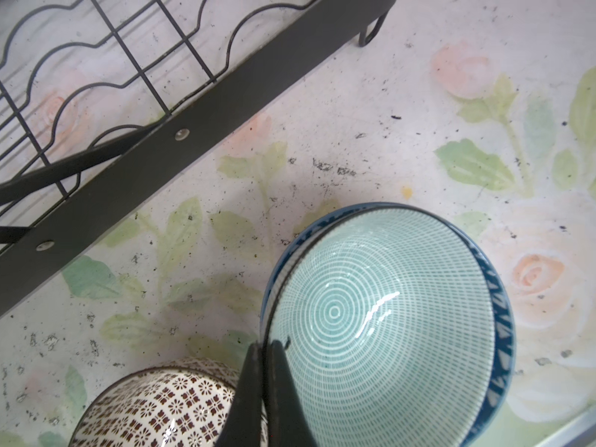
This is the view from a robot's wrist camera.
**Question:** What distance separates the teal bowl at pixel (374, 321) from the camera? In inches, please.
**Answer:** About 6.0 in

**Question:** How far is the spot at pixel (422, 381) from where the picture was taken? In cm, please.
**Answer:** About 14.0 cm

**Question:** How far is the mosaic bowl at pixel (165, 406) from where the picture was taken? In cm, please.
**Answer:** About 16.7 cm

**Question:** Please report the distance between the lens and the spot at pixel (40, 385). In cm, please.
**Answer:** About 17.4 cm

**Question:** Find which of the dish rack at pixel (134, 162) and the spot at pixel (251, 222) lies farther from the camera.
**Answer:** The spot at pixel (251, 222)

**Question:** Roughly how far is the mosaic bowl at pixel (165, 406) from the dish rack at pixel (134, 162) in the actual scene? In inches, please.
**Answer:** About 6.2 in

